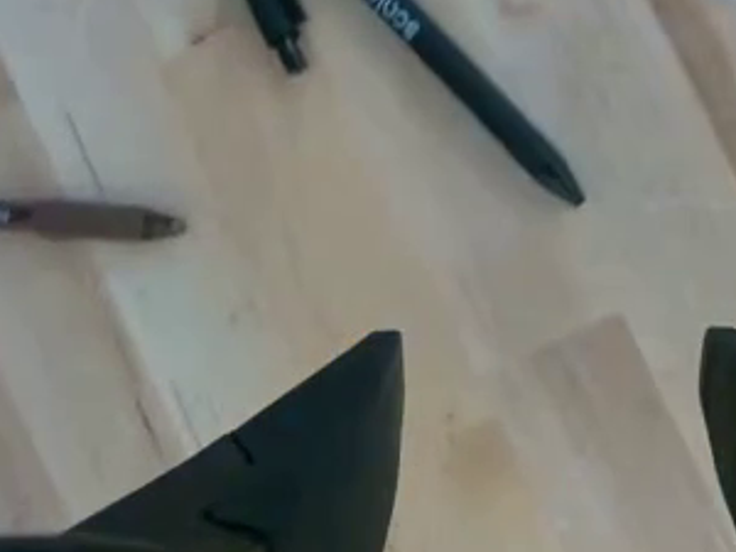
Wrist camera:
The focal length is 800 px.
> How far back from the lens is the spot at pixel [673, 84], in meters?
0.203 m
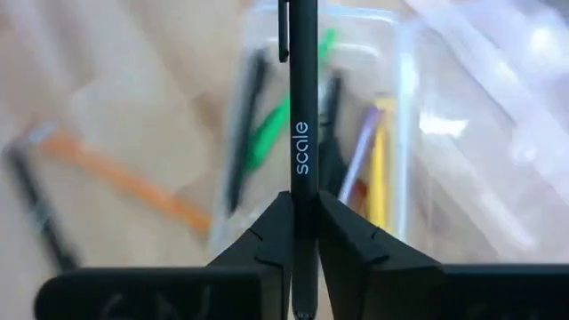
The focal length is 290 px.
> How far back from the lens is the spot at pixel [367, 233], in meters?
0.072 m
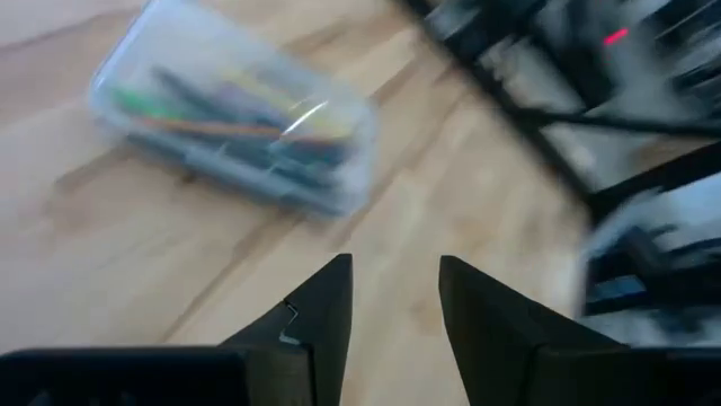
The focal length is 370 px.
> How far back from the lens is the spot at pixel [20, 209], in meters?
0.206 m
